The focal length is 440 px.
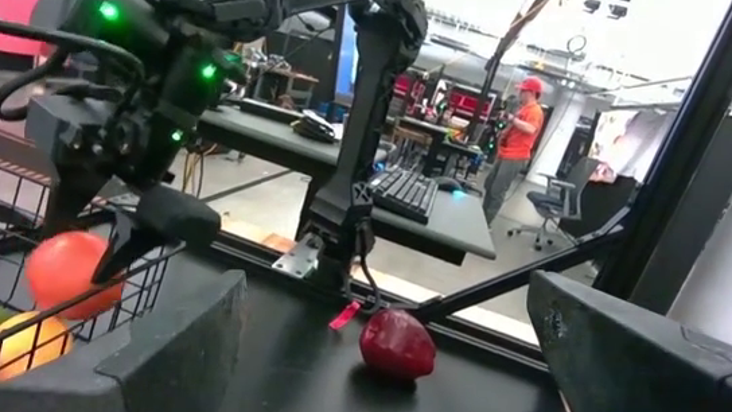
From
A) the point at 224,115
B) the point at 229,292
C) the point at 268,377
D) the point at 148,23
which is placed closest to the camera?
the point at 229,292

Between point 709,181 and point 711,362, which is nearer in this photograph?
point 711,362

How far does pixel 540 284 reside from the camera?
0.103 m

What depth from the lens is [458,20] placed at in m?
3.870

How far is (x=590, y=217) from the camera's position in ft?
13.748

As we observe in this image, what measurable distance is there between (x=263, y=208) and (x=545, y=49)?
2.975m

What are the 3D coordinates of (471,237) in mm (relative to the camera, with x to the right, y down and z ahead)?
(246, 74, 1027)

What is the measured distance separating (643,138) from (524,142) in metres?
1.067

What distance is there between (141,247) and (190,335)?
12.38 inches

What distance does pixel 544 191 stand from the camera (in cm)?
457.5

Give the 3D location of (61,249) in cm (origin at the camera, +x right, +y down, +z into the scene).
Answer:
(-24.8, 3.6, 34.2)

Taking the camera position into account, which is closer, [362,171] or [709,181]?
[362,171]

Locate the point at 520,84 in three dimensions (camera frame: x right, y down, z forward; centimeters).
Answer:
(146.8, -116.2, 422.2)

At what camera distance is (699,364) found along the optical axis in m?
0.063

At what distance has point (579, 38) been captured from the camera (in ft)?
13.231

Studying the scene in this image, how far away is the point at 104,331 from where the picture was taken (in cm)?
42.6

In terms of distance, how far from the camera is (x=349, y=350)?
52.9cm

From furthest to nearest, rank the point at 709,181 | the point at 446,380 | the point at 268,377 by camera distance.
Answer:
the point at 709,181 > the point at 446,380 > the point at 268,377

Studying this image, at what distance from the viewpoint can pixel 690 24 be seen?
375.3 cm

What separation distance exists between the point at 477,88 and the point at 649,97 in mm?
1561

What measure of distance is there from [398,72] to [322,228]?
9.39 inches

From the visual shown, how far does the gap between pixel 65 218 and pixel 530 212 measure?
184.22 inches

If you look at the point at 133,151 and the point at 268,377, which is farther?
the point at 268,377
